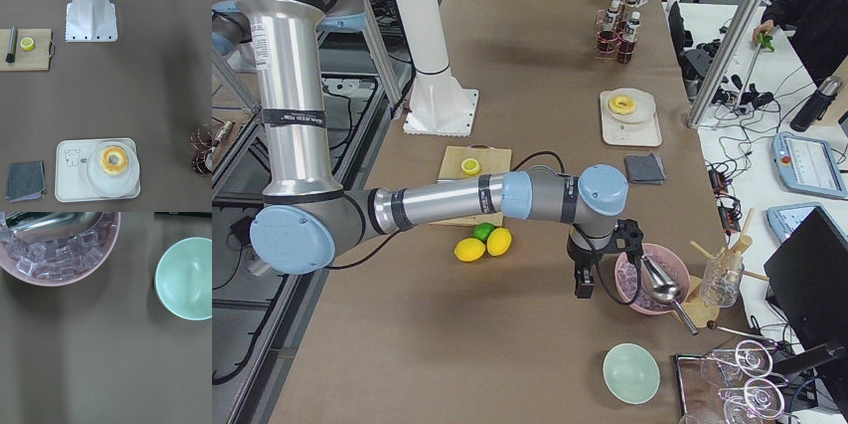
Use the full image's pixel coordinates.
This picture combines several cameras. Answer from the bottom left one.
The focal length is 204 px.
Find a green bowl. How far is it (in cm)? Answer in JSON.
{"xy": [191, 278], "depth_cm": 38.5}
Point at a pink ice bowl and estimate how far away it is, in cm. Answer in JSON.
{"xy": [50, 278], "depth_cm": 34.0}
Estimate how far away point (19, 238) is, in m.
0.329
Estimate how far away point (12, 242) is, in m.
0.331
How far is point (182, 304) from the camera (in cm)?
38.4
